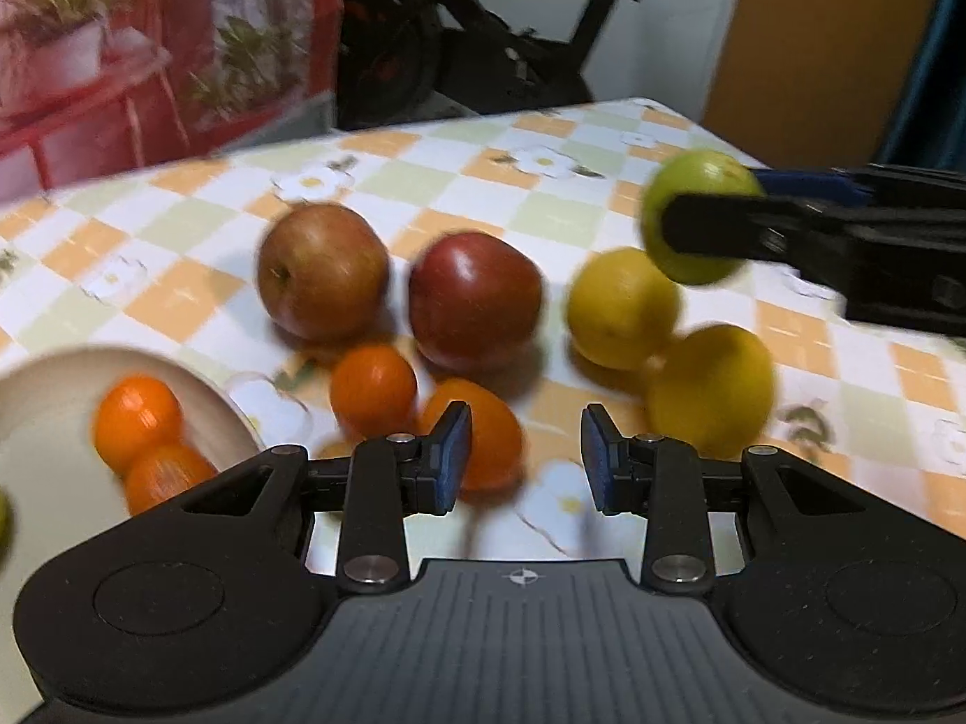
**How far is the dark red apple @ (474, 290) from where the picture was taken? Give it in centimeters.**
20.0 centimeters.

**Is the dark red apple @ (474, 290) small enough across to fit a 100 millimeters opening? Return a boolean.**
True

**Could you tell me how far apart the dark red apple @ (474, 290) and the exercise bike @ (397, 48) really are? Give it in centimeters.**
119.8 centimeters.

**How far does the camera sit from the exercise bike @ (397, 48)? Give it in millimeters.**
1185 millimeters.

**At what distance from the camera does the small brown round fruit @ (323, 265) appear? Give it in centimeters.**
20.3 centimeters.

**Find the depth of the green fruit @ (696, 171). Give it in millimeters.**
157 millimeters.

